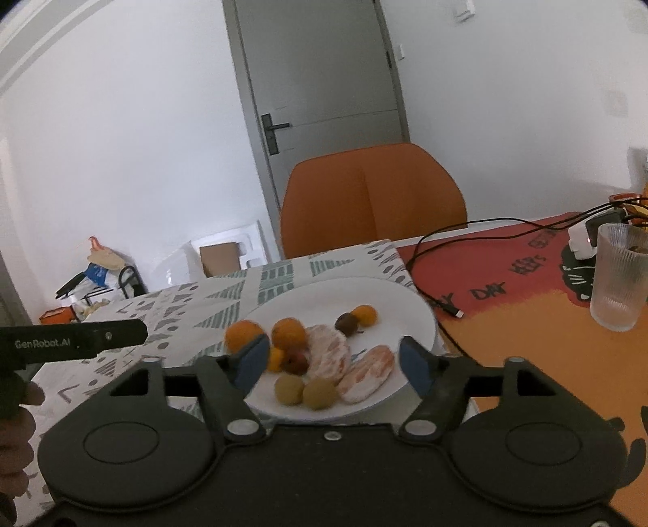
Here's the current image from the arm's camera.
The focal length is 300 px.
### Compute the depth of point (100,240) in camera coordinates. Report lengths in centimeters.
164.0 centimeters.

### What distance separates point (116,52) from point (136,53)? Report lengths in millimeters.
188 millimeters.

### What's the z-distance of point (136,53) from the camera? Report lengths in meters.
1.209 meters.

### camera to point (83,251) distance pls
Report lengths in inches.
64.6 inches.

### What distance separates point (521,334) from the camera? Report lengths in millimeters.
271 millimeters.

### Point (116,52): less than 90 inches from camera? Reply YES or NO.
YES.

